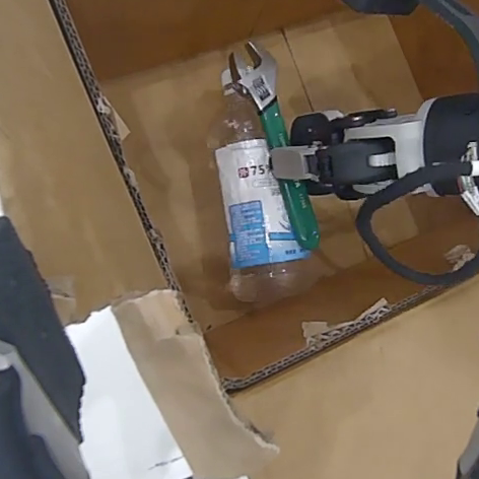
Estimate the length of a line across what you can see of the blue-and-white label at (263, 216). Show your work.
True span: about 9.0 cm
Edges: (252, 140), (270, 263)
Span in pixels = sqrt((270 - 252)^2 + (263 - 140)^2) = 124 px
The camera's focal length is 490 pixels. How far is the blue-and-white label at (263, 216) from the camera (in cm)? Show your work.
Depth = focal length * true span / span in pixels = 490 * 9.0 / 124 = 35.6 cm
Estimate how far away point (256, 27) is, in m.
0.411
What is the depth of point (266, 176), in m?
0.351
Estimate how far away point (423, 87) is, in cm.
46.1
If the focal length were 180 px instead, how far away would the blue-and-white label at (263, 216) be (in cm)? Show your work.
Depth = focal length * true span / span in pixels = 180 * 9.0 / 124 = 13.1 cm
